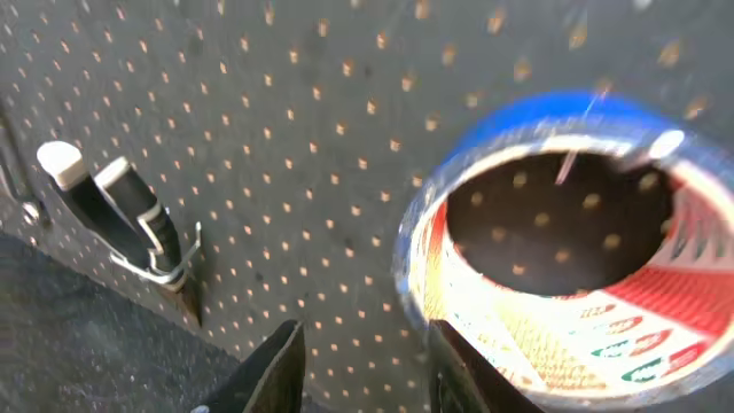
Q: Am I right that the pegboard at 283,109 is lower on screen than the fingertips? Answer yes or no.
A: no
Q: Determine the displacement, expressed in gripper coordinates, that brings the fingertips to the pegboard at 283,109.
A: 0.041m to the left, then 0.031m up, then 0.107m forward
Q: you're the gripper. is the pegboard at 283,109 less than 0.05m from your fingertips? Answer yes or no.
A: no
